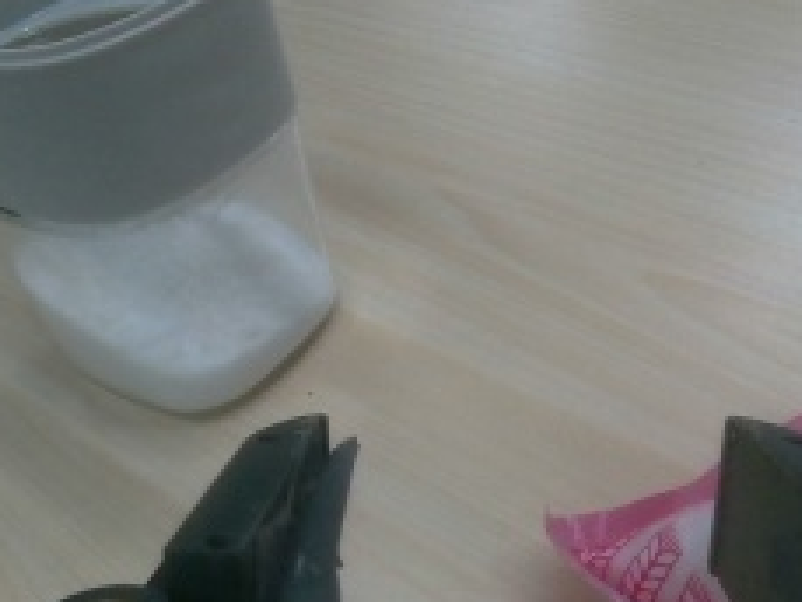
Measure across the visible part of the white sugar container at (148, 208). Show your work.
Physical span: about 7.2 cm
Edge pixels: (13, 215), (282, 45)
Apparent span = sqrt((282 - 13)^2 + (215 - 45)^2) = 318 px
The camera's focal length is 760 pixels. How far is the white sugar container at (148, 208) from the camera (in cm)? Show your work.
Distance = focal length * physical span / apparent span = 760 * 7.2 / 318 = 17.2 cm
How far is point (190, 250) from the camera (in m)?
0.18
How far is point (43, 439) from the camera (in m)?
0.22
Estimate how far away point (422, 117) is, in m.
0.33
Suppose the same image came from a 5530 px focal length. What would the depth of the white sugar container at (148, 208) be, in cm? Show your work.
Distance = focal length * physical span / apparent span = 5530 * 7.2 / 318 = 125.2 cm
